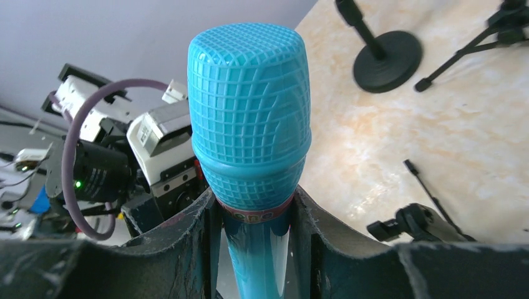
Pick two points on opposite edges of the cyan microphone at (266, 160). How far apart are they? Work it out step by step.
Physical size ~ 3.6 cm
Endpoints: (200, 162), (305, 159)
Apparent size = sqrt((305 - 200)**2 + (162 - 159)**2) = 105 px
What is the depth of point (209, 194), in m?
0.122
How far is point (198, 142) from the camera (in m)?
0.091
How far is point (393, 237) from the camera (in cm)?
16.8
